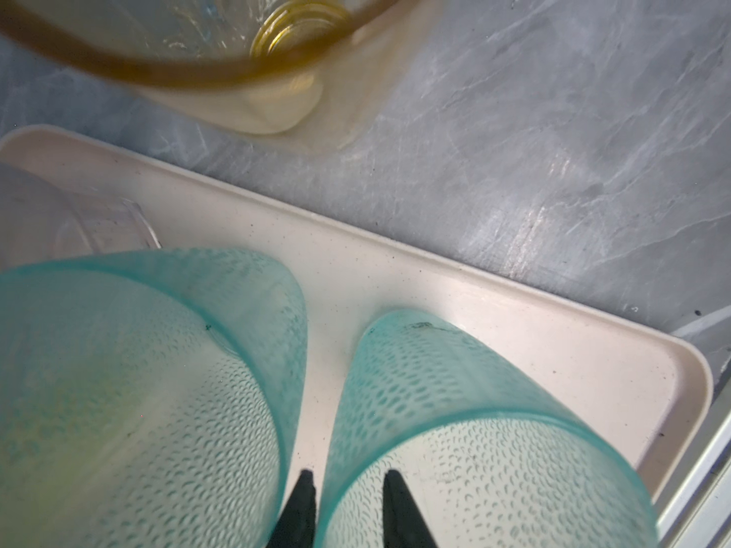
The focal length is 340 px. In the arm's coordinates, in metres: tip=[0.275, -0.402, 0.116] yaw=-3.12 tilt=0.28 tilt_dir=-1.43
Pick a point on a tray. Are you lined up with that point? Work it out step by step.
Tray: at (623, 373)
Where the gripper would land: (353, 359)
Error right in the image ≈ 0.151 m
Error up in the image ≈ -0.007 m
Image right, in the arm's axes = (cos(yaw), sin(yaw)) = (cos(-3.12), sin(-3.12)) = (-1.000, -0.022)
Image up, in the arm's axes = (-sin(yaw), cos(yaw)) = (0.022, -1.000)
Move = error right * image right + error up * image up = 0.151 * (-1.000, -0.022) + (-0.007) * (0.022, -1.000) = (-0.151, 0.004) m
Target = tip + move = (0.275, -0.402) + (-0.151, 0.004) = (0.124, -0.398) m
Distance to move = sqrt((-0.151)^2 + 0.004^2) = 0.151 m
Lined up (within 0.02 m)? 0.151 >= 0.02, so no
